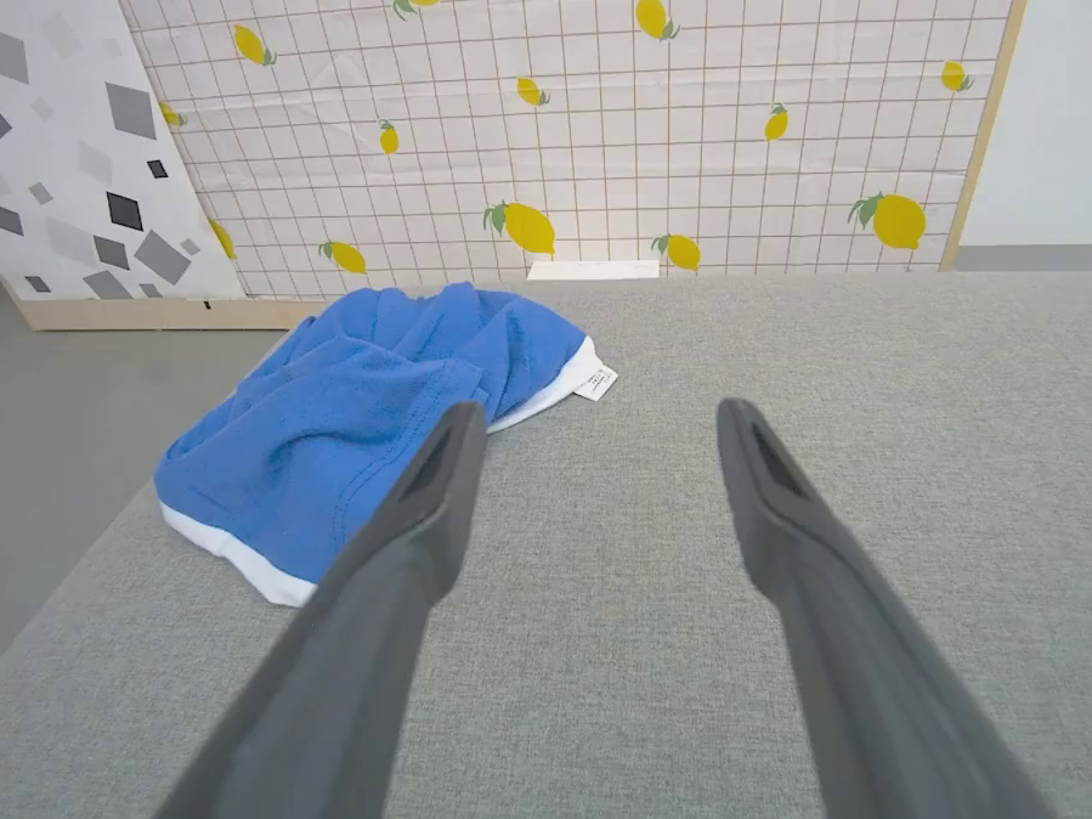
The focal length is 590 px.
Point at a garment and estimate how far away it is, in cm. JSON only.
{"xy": [273, 479], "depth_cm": 26.2}
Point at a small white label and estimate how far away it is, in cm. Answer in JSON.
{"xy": [604, 378], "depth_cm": 35.7}
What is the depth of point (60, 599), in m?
0.29
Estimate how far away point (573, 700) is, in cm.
21.5
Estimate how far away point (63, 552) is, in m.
0.78
